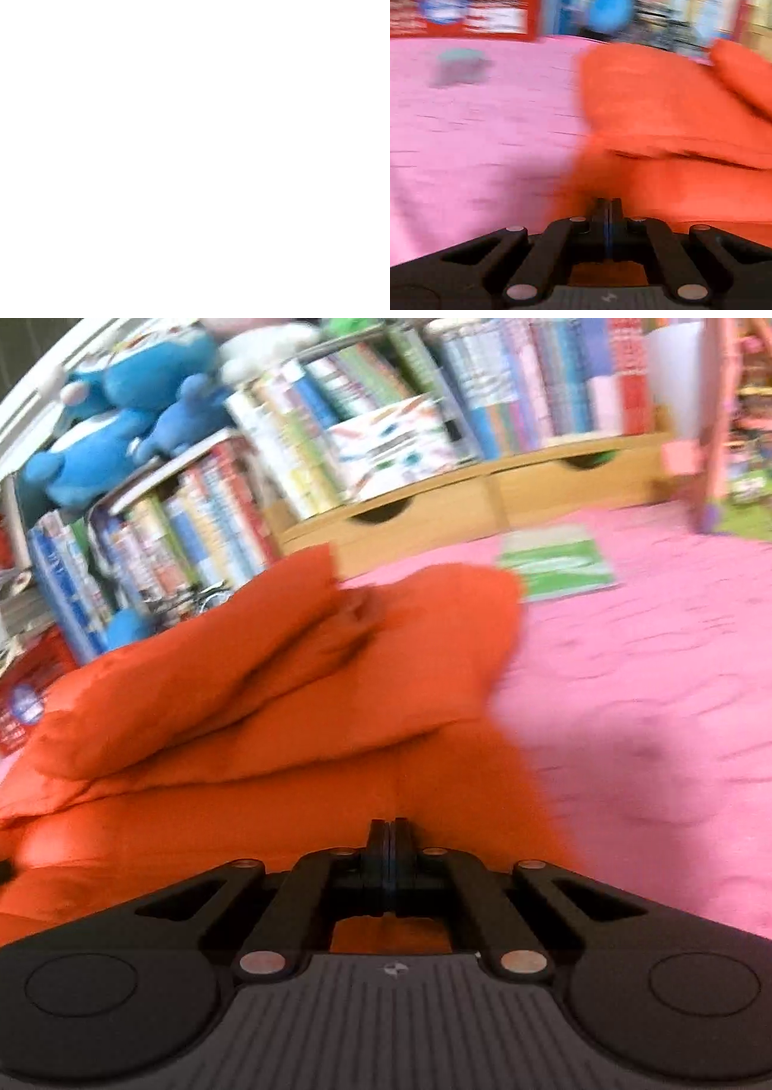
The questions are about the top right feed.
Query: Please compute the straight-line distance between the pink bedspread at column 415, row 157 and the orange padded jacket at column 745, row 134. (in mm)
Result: 238
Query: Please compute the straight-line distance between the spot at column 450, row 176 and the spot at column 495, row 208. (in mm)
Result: 45
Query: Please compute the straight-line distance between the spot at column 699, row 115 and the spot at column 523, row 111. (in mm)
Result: 157
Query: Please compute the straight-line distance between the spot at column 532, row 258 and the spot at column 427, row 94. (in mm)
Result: 266
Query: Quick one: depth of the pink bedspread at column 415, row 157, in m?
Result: 0.196
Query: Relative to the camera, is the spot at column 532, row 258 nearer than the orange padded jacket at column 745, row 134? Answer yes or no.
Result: Yes
